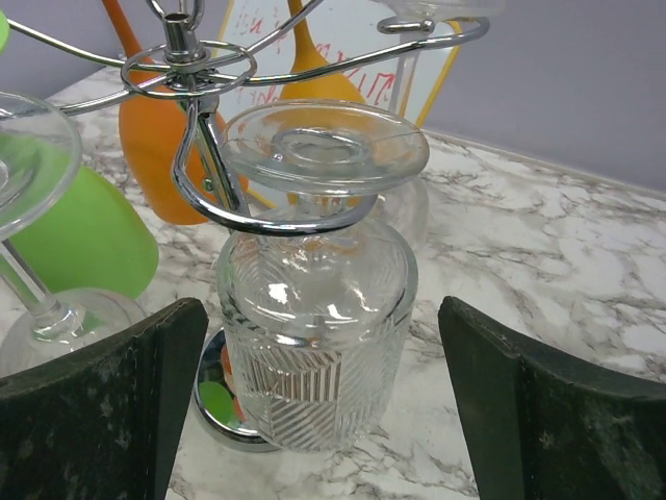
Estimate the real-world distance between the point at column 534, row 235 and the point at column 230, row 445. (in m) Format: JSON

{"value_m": 0.457}

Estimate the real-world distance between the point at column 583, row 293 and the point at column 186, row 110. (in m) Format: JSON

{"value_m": 0.495}

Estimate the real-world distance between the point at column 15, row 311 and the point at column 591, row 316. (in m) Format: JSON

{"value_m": 0.668}

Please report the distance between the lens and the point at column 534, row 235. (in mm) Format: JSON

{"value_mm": 555}

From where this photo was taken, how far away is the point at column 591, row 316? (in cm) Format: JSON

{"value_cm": 47.2}

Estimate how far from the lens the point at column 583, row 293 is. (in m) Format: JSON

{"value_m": 0.493}

